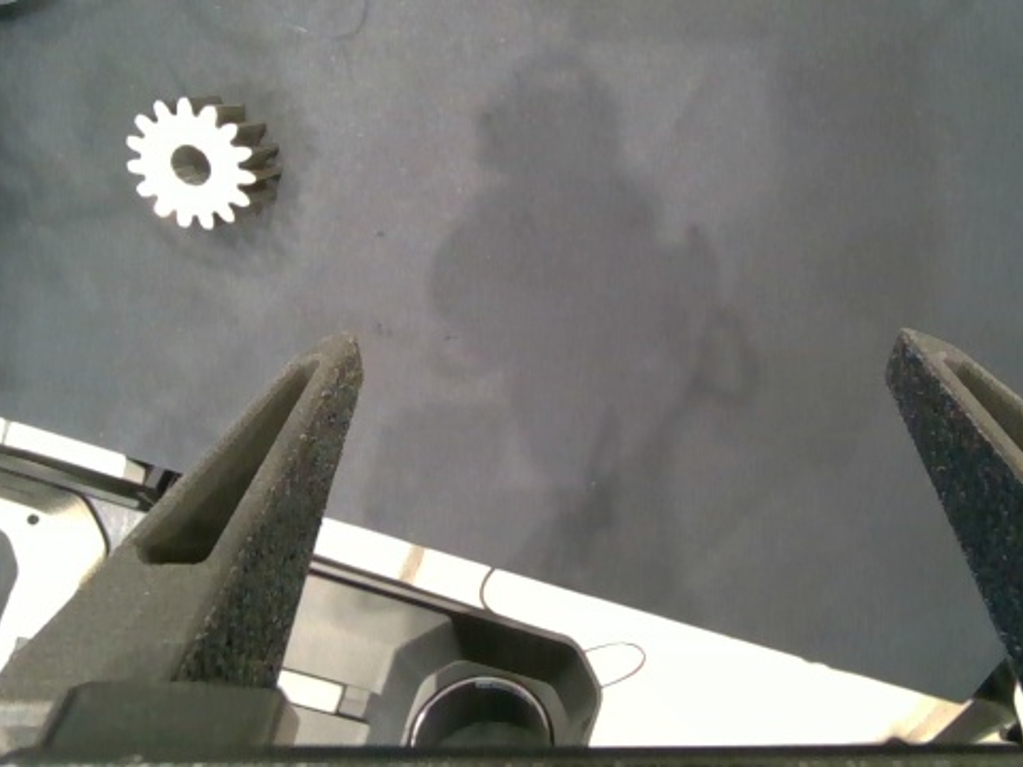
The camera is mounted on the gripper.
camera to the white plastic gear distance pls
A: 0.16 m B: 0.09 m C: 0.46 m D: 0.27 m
D
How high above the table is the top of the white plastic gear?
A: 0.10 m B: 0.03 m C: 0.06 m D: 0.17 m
B
